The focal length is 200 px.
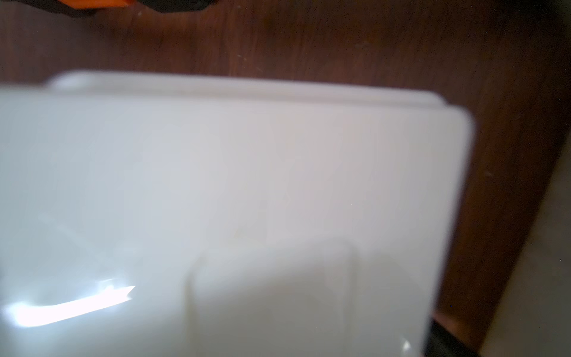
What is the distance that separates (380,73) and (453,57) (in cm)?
2.6

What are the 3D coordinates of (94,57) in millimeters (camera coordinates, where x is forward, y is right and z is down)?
(125, -117, -70)

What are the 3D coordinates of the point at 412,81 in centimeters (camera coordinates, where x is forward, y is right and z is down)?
(8.3, 5.5, -3.7)

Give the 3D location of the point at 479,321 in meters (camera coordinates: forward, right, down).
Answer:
(0.090, 0.090, 0.060)

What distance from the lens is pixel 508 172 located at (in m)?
0.079

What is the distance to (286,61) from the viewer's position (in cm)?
9.4

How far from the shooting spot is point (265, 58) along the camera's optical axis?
0.096m

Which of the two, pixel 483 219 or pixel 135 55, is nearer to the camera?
pixel 483 219

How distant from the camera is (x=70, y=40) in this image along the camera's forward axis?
12.8 cm

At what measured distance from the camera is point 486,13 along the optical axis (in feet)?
0.240

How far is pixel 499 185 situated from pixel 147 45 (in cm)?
18.3

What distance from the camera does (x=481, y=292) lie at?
8.9 centimetres

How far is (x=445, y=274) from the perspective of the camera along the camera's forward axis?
9.3 cm

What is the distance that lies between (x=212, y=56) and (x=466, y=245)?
14.6cm

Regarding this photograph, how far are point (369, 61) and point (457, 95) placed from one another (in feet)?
0.121

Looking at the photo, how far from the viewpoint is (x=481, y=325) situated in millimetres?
90

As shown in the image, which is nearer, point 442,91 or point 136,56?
point 442,91

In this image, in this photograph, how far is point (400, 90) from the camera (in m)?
0.084

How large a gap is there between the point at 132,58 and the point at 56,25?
6.4 centimetres

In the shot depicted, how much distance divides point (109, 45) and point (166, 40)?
0.042 metres
